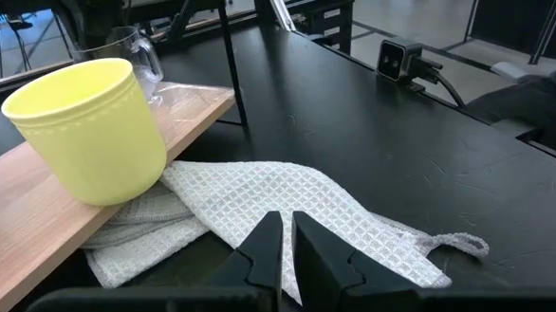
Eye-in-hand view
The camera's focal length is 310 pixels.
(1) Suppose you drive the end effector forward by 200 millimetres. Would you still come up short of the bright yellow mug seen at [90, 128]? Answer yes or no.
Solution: no
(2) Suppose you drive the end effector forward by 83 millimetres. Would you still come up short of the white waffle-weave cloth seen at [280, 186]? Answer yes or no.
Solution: yes
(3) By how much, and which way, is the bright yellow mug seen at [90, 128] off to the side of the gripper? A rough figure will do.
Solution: Estimate: 123 millimetres left.
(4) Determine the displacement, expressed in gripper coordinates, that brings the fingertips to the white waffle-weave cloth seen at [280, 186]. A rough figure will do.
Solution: It's 8 millimetres right, 46 millimetres down and 152 millimetres forward.
